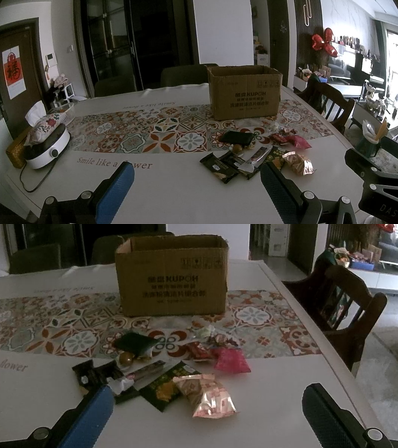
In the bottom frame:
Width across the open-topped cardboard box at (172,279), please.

226 mm

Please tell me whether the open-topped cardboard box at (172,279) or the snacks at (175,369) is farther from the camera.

the open-topped cardboard box

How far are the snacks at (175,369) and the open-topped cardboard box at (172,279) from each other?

193 mm

